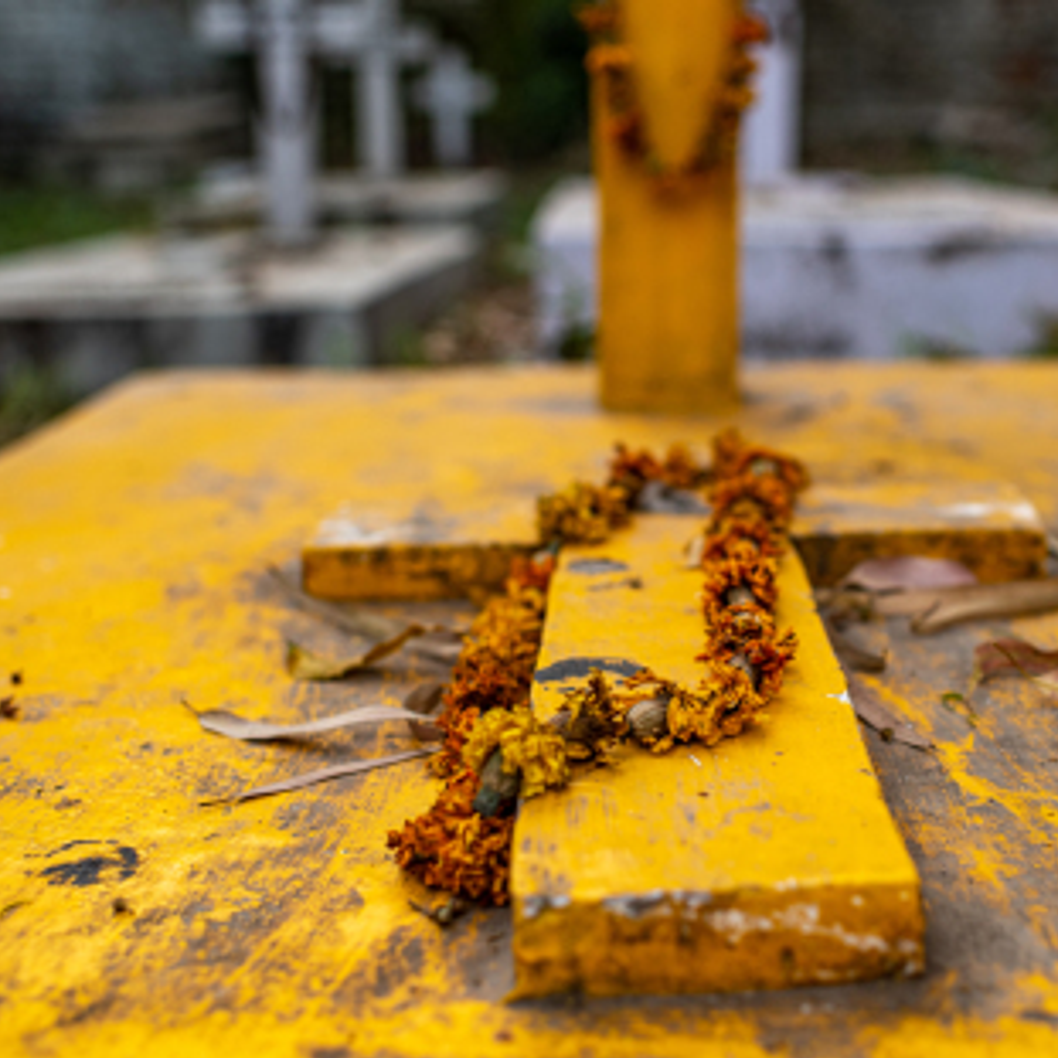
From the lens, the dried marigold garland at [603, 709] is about 30.0 in away.
